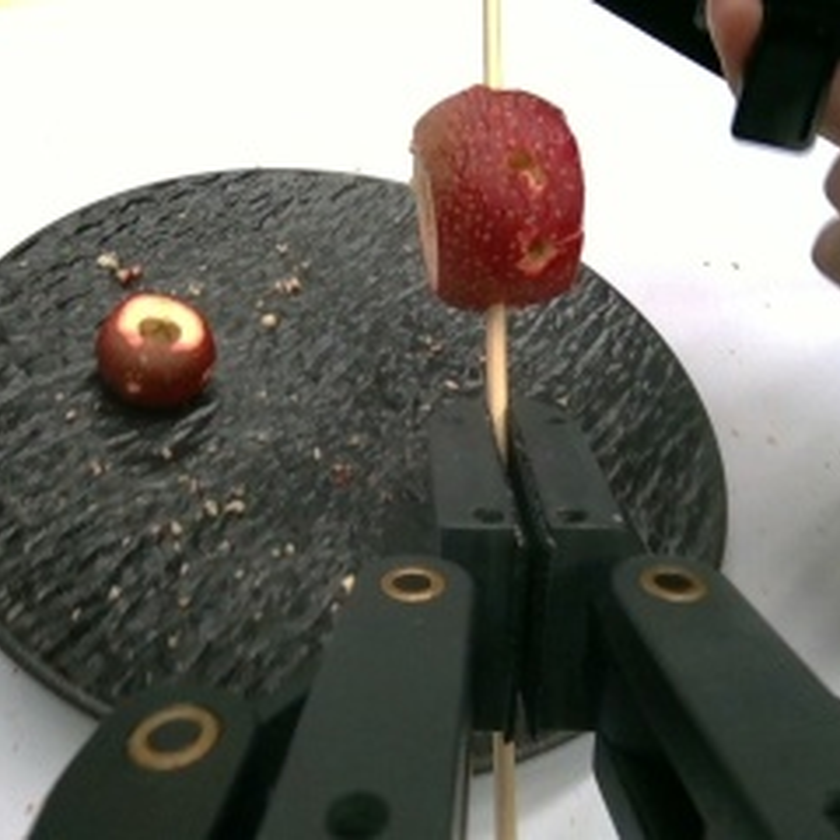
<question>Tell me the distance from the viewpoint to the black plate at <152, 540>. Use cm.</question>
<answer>about 17.2 cm</answer>
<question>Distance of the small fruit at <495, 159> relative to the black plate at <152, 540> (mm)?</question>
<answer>about 122 mm</answer>
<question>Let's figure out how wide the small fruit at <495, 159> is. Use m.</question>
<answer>about 0.021 m</answer>
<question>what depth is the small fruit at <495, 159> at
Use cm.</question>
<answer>about 9.1 cm</answer>
